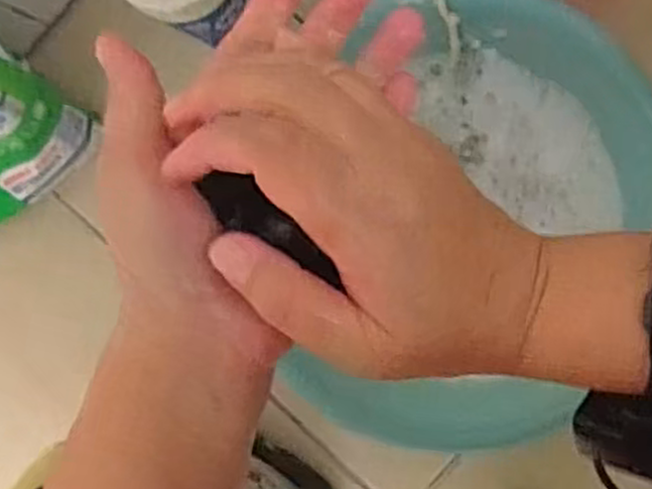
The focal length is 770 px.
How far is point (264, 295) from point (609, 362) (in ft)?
0.401

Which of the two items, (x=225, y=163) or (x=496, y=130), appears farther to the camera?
(x=496, y=130)

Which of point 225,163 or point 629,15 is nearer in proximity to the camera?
point 225,163

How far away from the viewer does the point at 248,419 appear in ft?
0.960

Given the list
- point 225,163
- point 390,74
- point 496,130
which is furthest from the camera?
point 496,130

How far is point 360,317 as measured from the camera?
0.265 m

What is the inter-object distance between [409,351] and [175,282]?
0.085 m

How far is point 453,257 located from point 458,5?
0.435 m

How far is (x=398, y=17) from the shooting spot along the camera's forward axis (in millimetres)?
307

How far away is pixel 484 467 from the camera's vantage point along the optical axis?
769mm

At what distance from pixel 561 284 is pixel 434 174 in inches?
2.41

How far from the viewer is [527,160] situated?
2.323ft

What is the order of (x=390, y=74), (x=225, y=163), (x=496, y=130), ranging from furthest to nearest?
(x=496, y=130), (x=390, y=74), (x=225, y=163)

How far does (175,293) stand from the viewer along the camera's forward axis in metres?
0.277

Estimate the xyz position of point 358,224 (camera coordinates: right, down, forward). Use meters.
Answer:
(0.011, -0.007, 0.257)

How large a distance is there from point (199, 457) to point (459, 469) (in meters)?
0.548

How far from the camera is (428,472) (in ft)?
2.571

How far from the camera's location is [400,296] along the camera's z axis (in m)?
0.260

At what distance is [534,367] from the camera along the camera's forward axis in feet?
0.906

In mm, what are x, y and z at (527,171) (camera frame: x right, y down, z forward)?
(190, -68, 709)

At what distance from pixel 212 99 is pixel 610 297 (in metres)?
0.154

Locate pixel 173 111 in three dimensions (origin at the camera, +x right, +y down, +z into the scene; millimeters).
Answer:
(-53, -47, 281)
